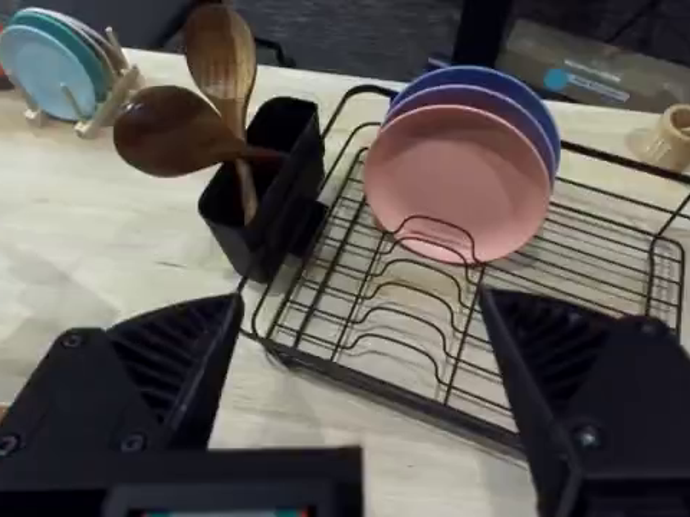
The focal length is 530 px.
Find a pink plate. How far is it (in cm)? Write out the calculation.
Position in the image: (454, 170)
Opposite edges: (364, 183), (549, 183)
Size in pixels = 549 - 364 = 185 px
Physical size ≈ 17.4 cm
Distance = focal length · physical size / size in pixels = 530 · 17.4 / 185 = 49.8 cm
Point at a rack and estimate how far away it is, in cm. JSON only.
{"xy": [368, 315], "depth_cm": 52.3}
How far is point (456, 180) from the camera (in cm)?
50.3
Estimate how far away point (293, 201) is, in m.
0.493
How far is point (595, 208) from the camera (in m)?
0.595
